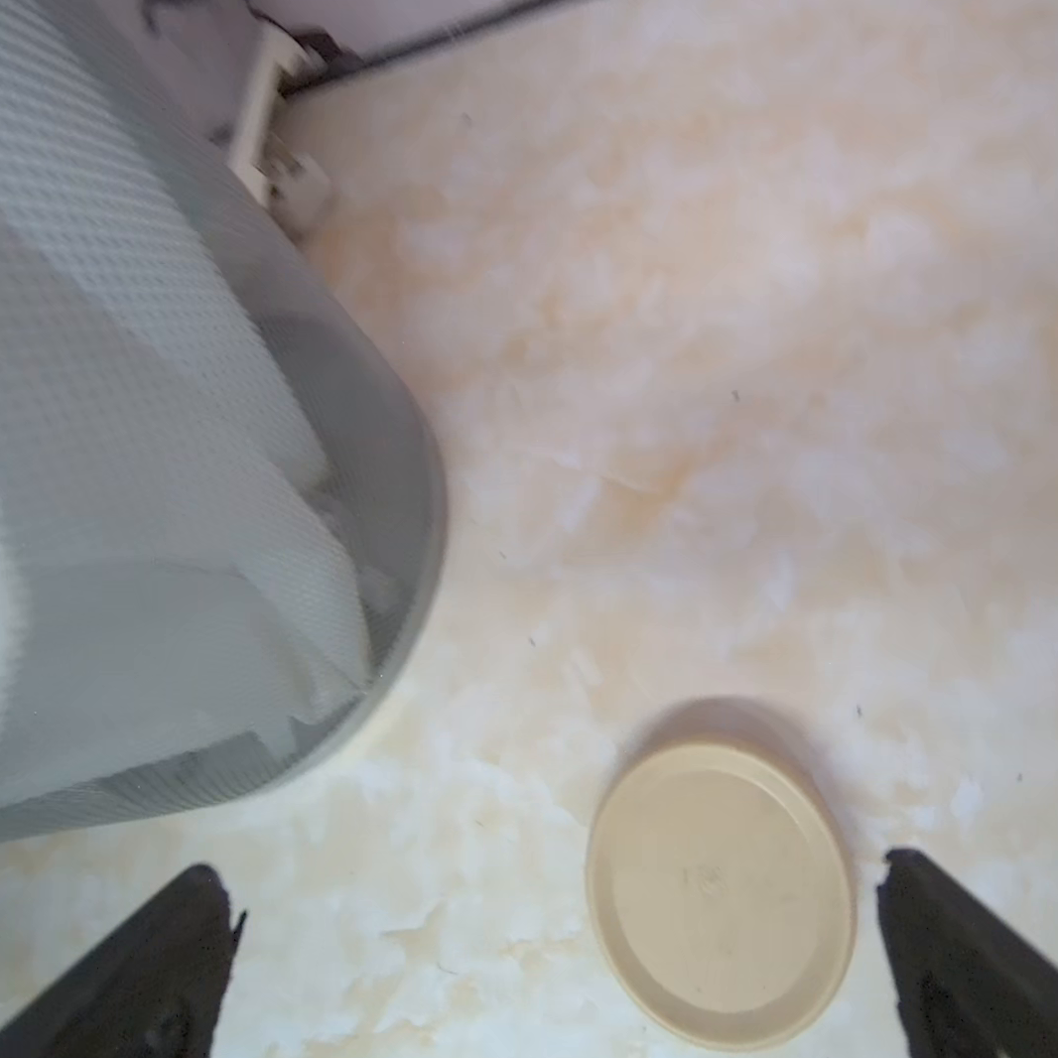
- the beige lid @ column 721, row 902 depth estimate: 20.9 cm.
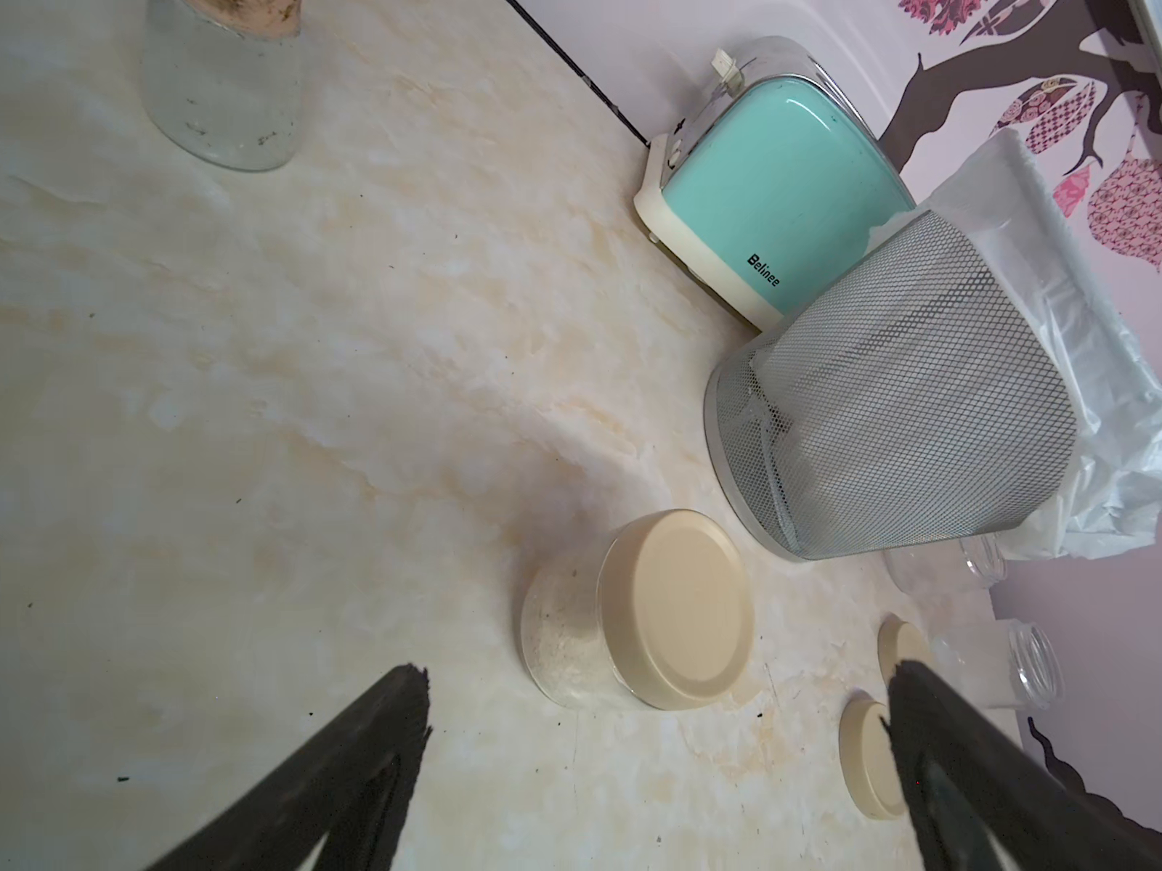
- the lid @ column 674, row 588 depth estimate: 21.4 cm.
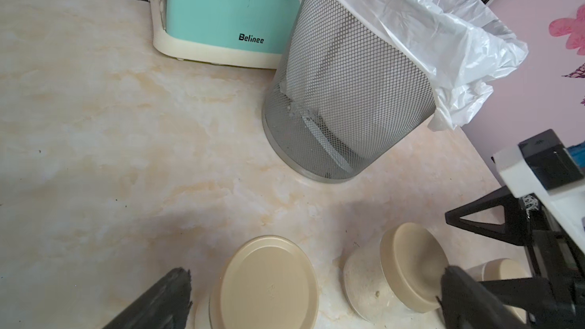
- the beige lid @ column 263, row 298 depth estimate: 19.5 cm.
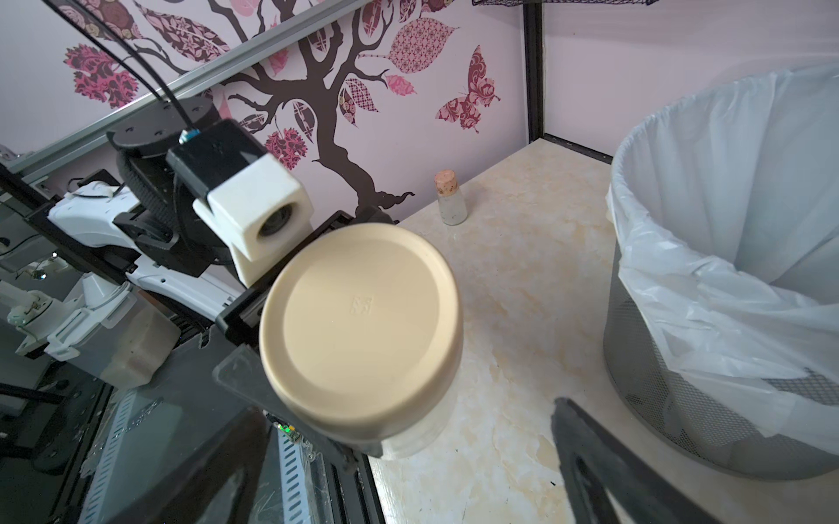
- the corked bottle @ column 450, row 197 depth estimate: 65.6 cm.
